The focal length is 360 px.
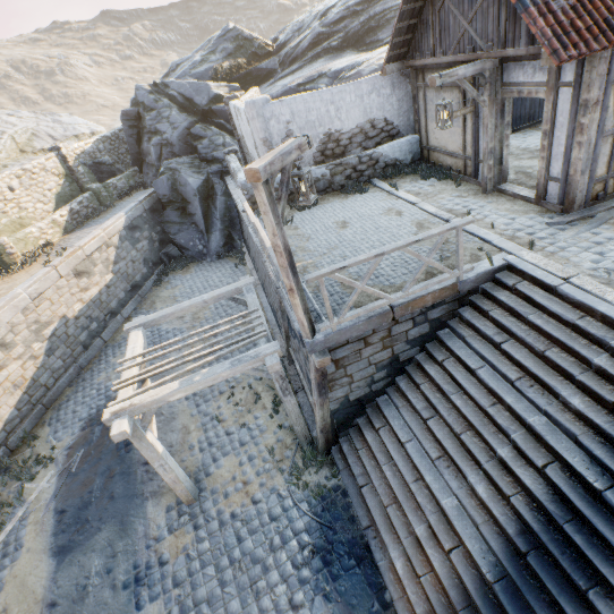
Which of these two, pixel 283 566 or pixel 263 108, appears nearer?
pixel 283 566

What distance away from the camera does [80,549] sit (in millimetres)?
7905

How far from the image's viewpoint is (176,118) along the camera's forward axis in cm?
1810

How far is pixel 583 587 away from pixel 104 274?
53.0ft

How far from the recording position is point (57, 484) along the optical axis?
9.44 meters

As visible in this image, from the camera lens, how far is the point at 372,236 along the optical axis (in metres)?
8.79

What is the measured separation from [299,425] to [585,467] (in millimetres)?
4895

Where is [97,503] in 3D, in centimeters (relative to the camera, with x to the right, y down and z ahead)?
(-485, 454, 869)

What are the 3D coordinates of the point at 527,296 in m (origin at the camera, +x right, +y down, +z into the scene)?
(3.75, -0.20, 6.11)

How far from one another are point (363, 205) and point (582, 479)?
7.99 m

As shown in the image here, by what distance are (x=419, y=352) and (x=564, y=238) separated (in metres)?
3.48

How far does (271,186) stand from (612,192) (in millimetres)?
7272

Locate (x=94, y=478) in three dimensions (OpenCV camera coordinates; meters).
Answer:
(-5.28, 4.25, 9.28)

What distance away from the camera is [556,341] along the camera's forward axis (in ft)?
18.2

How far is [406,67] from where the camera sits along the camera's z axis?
1017cm

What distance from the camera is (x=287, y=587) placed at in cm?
642

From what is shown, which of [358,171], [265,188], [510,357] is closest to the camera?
[265,188]

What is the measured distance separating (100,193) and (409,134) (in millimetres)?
15092

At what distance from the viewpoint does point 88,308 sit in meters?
13.9

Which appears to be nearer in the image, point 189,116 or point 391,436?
point 391,436

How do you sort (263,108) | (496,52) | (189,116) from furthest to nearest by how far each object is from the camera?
(189,116)
(263,108)
(496,52)

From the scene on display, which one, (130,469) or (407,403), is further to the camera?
(130,469)

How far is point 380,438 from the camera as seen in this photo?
733 centimetres
